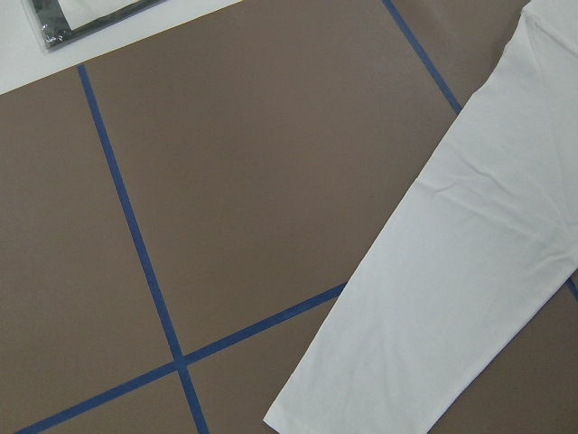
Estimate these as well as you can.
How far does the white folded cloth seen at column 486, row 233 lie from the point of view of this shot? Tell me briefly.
That's 45.2 cm.
